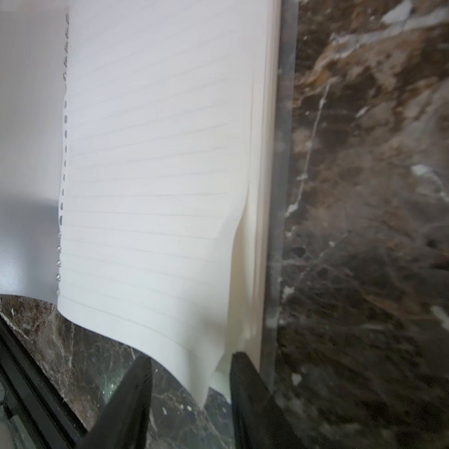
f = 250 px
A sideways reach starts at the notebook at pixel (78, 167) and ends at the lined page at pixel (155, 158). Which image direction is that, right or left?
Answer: Right.
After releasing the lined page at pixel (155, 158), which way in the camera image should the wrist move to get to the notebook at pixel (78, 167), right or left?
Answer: Left.
